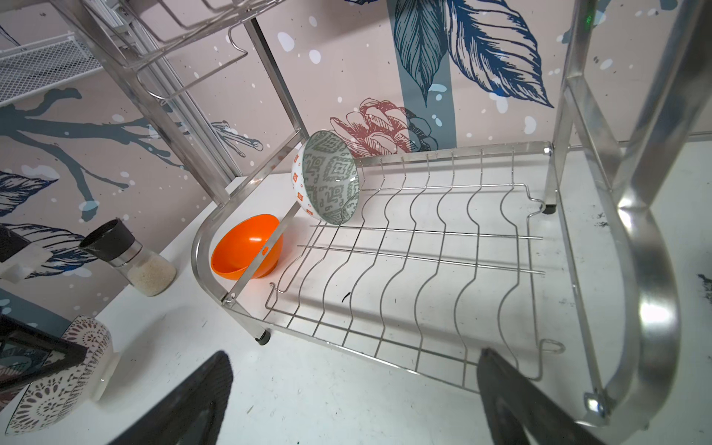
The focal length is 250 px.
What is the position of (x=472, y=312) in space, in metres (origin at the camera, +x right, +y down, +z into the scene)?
(0.121, 0.090, 0.257)

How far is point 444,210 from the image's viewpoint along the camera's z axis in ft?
1.21

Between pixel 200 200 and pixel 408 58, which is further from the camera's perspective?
pixel 200 200

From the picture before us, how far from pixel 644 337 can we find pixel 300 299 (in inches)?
12.34

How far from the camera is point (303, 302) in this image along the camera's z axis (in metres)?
0.34

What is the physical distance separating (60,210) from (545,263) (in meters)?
0.79

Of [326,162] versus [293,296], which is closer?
[293,296]

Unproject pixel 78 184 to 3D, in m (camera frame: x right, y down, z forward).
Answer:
(-0.549, -0.065, 0.494)

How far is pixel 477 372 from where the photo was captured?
9.5cm

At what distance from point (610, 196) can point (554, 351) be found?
0.495 ft

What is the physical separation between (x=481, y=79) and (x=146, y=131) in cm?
72.3

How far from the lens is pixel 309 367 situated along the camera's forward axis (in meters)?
0.27

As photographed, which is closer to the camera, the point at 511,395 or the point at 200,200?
the point at 511,395

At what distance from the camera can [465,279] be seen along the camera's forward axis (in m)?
0.28

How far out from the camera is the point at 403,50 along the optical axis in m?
0.41

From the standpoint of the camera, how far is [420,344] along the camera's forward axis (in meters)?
0.25

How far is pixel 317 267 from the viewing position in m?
0.37

